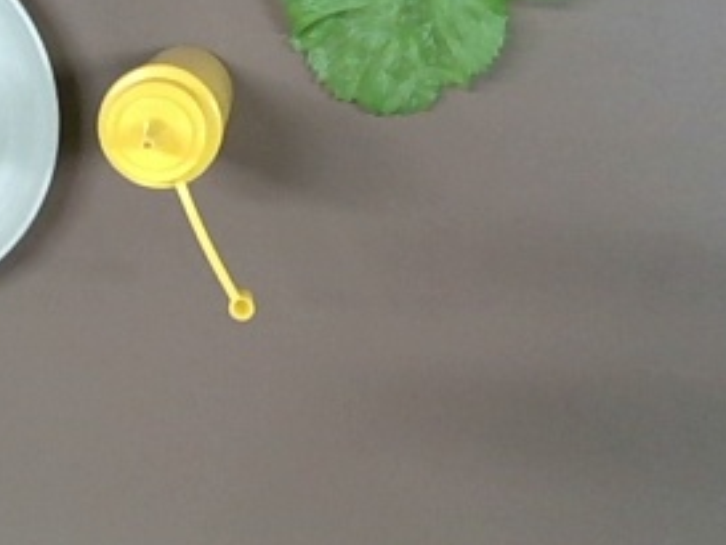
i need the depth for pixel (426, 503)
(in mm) 595 millimeters
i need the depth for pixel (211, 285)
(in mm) 549 millimeters
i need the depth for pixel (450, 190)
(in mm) 546 millimeters
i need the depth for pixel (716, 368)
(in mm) 585 millimeters
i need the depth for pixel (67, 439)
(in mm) 567 millimeters
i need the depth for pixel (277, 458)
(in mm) 580 millimeters
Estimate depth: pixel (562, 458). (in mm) 594 millimeters
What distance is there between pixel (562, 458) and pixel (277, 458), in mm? 160 millimeters
